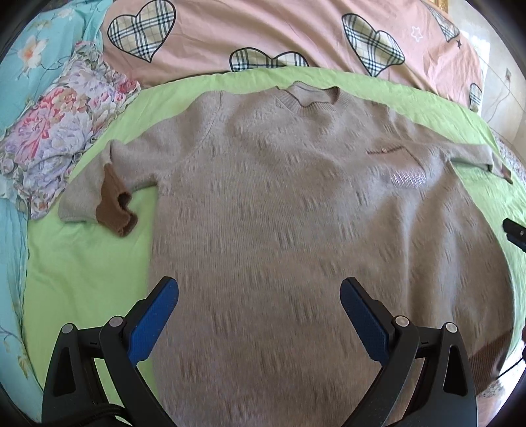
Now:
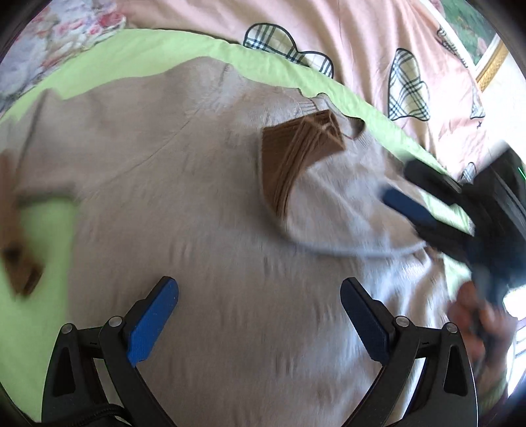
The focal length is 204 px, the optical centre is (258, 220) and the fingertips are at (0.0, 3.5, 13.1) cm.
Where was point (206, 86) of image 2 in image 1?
[213, 109]
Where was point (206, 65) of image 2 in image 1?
[208, 97]
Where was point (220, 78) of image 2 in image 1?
[219, 101]
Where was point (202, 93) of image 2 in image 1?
[211, 113]
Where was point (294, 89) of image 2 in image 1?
[273, 88]
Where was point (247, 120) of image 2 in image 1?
[244, 118]
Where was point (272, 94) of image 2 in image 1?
[257, 97]
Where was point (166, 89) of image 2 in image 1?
[191, 118]
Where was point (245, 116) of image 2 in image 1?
[242, 117]
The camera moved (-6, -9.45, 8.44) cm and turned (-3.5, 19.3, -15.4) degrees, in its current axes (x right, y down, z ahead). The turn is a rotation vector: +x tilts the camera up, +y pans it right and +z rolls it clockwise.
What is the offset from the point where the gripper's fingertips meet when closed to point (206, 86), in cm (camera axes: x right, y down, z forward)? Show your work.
In image 1: (213, 109)
Lens distortion: too large to triangulate
Depth by eye ≈ 16.9 cm
Right of the camera ≈ -5.3 cm
Down from the camera ≈ -13.6 cm
Offset = (right, down, depth) − fingertips = (-5.3, -13.6, 16.9) − (0.0, 3.5, 13.1) = (-5.3, -17.1, 3.8) cm
Between the fingers? no
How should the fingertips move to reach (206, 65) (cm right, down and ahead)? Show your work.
In image 1: (208, 97)
Lens distortion: too large to triangulate
Depth by eye ≈ 16.9 cm
Right of the camera ≈ -5.8 cm
Down from the camera ≈ -16.9 cm
Offset = (right, down, depth) − fingertips = (-5.8, -16.9, 16.9) − (0.0, 3.5, 13.1) = (-5.8, -20.4, 3.8) cm
Between the fingers? no
